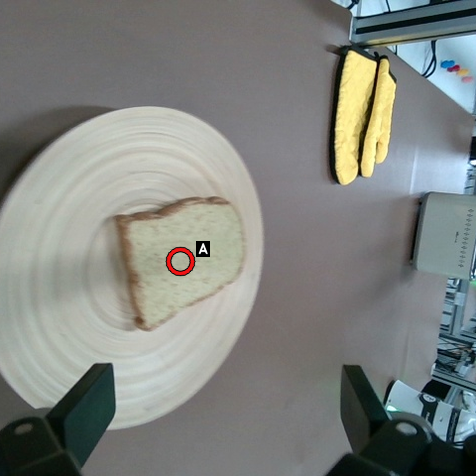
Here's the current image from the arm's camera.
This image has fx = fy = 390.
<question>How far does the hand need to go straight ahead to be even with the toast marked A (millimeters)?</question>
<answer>244 millimeters.</answer>
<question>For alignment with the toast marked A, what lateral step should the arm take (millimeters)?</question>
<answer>65 millimeters left.</answer>
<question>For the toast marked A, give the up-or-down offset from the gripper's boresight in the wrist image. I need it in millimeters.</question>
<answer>21 millimeters up.</answer>
